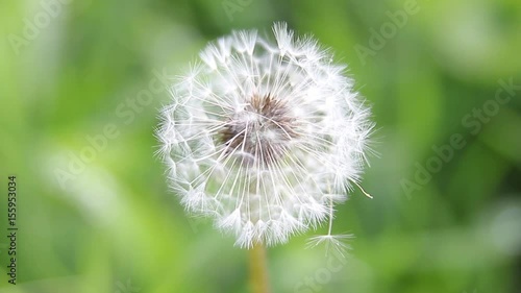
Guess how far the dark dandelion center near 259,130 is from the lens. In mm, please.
approx. 214 mm
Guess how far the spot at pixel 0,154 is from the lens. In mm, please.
approx. 272 mm
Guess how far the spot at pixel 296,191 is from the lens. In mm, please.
approx. 221 mm
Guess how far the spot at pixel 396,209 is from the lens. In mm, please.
approx. 276 mm
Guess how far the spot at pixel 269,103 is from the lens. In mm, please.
approx. 220 mm
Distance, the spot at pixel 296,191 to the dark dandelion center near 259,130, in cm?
approx. 1.6 cm
